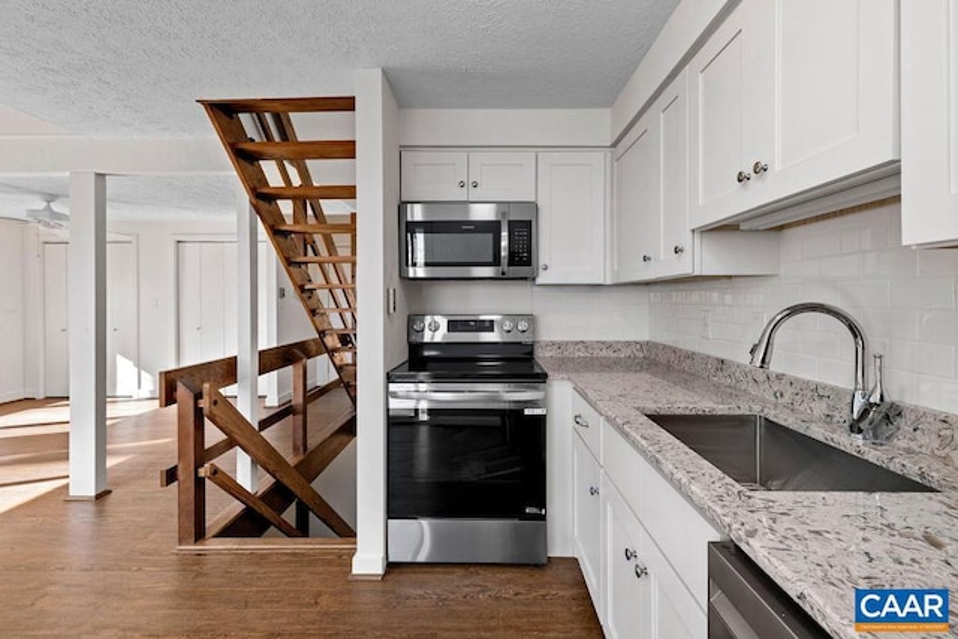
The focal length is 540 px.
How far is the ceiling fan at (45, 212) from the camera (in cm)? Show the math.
Opposite edges: (26, 216), (69, 216)
True size ≈ 37.3 cm
Apparent size = 69 - 26 = 43 px
Depth = focal length × true size / apparent size = 540 × 37.3 / 43 = 468.4 cm
